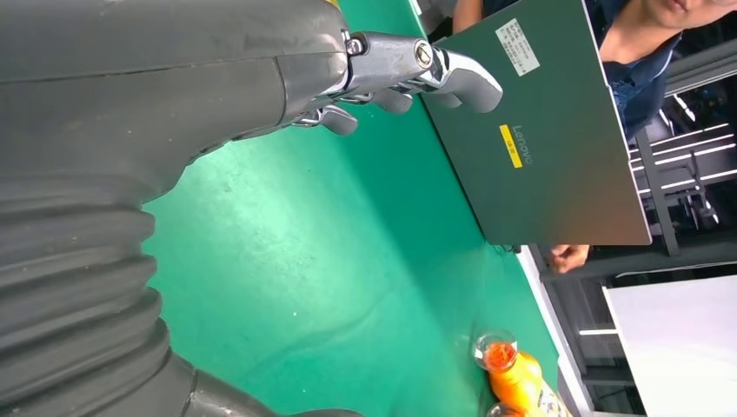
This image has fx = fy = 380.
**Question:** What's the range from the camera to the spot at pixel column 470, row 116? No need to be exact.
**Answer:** 54 cm

